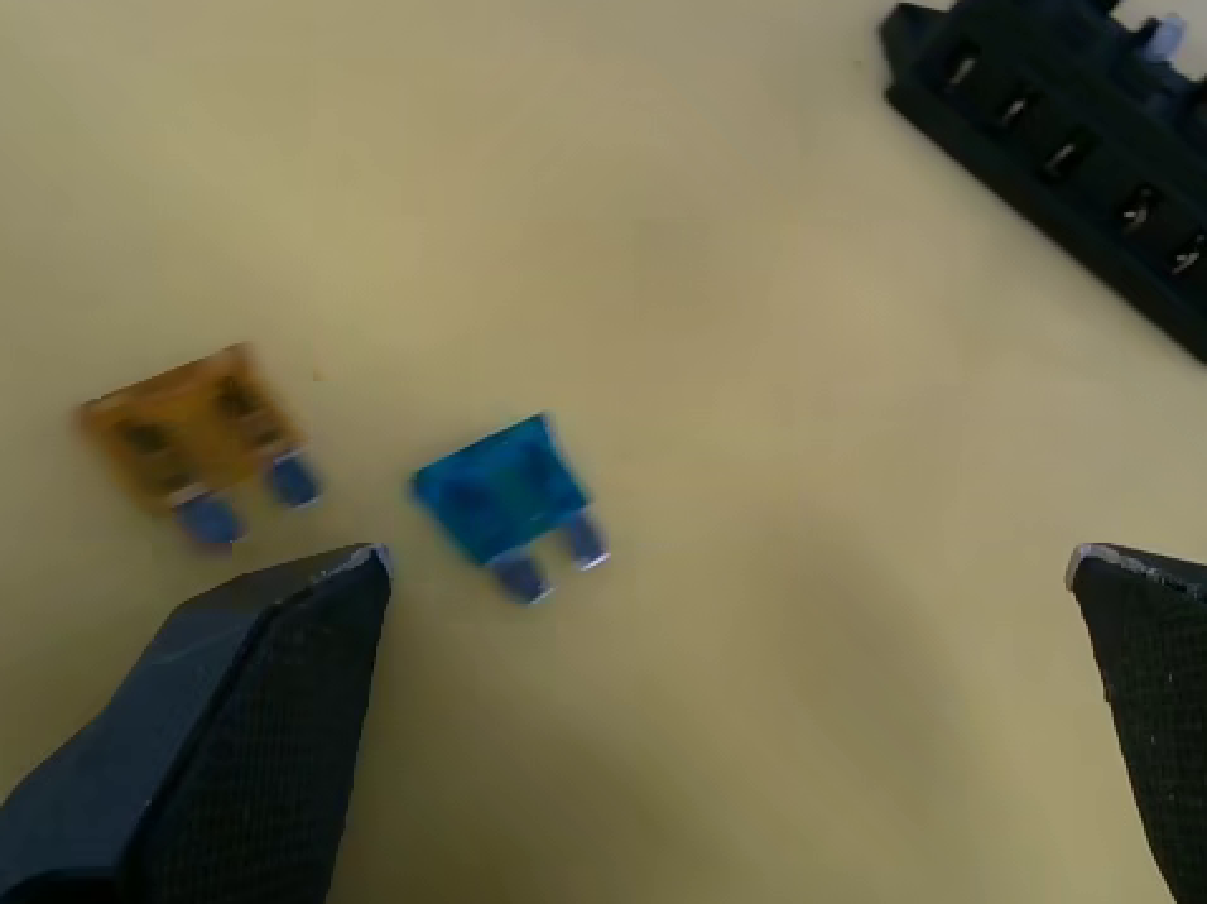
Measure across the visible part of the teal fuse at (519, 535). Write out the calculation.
Real size ≈ 1.8 cm
Edge pixels: (472, 442), (547, 591)
Apparent size = √((547 - 472)² + (591 - 442)²) = 167 px
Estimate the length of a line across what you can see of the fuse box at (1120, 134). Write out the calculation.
Real size ≈ 4.3 cm
Edge pixels: (1042, 229), (1176, 67)
Apparent size = √((1176 - 1042)² + (229 - 67)²) = 210 px
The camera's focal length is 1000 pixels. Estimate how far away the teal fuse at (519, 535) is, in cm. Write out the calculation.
Depth = focal length · real size / apparent size = 1000 · 1.8 / 167 = 10.8 cm
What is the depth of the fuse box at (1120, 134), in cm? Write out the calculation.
Depth = focal length · real size / apparent size = 1000 · 4.3 / 210 = 20.5 cm
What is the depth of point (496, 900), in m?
0.093
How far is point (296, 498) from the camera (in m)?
0.103
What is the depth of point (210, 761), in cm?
6.3
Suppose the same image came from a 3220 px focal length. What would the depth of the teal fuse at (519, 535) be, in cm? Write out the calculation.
Depth = focal length · real size / apparent size = 3220 · 1.8 / 167 = 34.7 cm
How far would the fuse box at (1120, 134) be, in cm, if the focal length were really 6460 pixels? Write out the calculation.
Depth = focal length · real size / apparent size = 6460 · 4.3 / 210 = 132.3 cm
